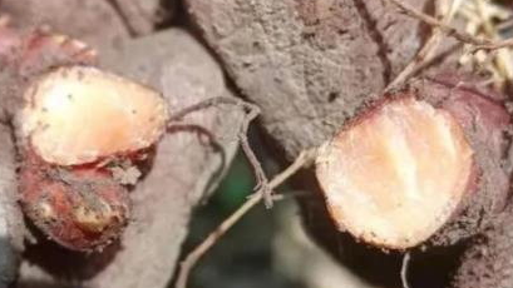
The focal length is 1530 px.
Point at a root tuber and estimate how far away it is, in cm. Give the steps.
Location: (417, 165)
Opposite edges: (329, 208), (507, 123)
Apparent size = √((507 - 329)² + (208 - 123)²) = 197 px
True size ≈ 1.5 cm
Depth = focal length × true size / apparent size = 1530 × 1.5 / 197 = 11.6 cm
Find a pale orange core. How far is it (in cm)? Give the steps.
Location: (90, 117)
Opposite edges: (19, 117), (167, 115)
Apparent size = √((167 - 19)² + (117 - 115)²) = 148 px
True size ≈ 1.2 cm
Depth = focal length × true size / apparent size = 1530 × 1.2 / 148 = 12.4 cm
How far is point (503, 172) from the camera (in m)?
0.12
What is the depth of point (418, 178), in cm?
11.4
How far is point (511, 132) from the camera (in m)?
0.12
